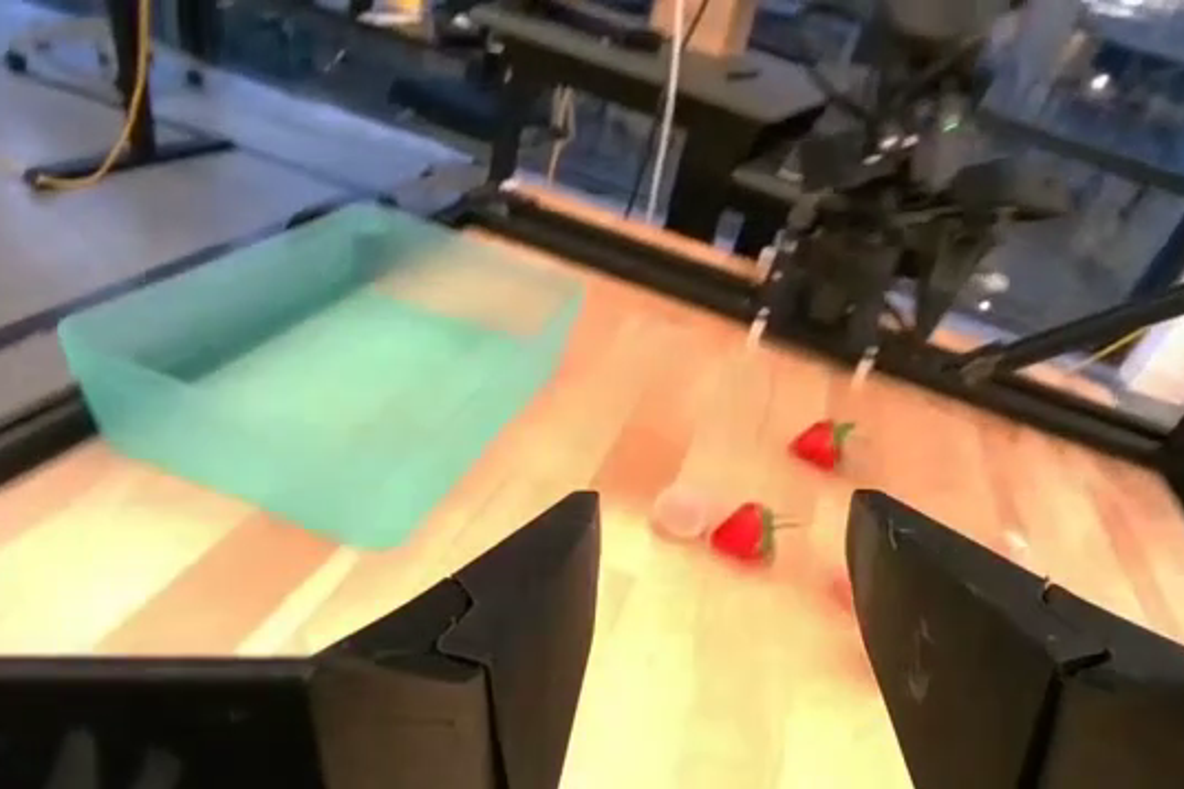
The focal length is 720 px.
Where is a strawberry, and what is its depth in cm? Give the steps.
Pixel: (741, 536)
Endpoints: (716, 527), (773, 535)
Size in the image = sqrt((773 - 716)^2 + (535 - 527)^2) = 58 px
Physical size ≈ 3.3 cm
Depth = focal length * physical size / size in the image = 720 * 3.3 / 58 = 41.0 cm
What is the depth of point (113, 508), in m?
0.332
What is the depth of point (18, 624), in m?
0.278
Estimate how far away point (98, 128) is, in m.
2.770
